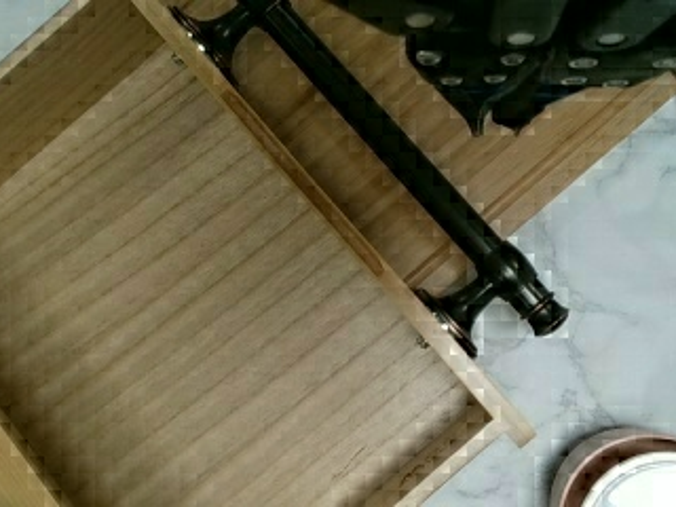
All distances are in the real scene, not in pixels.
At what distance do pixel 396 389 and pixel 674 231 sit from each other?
0.724 feet

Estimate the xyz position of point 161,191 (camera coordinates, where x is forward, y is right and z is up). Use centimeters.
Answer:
(46.5, -12.4, 4.4)

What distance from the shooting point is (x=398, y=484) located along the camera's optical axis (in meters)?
0.40

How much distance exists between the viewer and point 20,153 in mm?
468

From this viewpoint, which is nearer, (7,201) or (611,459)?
(611,459)

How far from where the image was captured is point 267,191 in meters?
0.46

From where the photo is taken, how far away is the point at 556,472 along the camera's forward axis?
43.7 centimetres

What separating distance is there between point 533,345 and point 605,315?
53mm

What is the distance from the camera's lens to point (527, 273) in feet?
1.22

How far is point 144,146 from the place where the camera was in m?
0.47

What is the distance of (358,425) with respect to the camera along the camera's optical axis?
440 millimetres

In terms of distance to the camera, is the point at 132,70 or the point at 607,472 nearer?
the point at 607,472

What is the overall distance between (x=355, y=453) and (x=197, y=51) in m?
0.27

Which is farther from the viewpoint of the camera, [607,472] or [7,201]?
[7,201]

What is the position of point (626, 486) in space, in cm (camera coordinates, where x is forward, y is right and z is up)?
(37.2, 16.6, -13.5)

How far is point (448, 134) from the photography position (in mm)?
451

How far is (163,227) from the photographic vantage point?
46.3 cm

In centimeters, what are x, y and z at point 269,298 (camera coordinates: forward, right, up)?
(45.1, -4.7, -3.1)

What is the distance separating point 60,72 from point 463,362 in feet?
1.04

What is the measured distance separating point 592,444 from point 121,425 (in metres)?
0.32

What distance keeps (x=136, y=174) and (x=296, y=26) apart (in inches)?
6.19
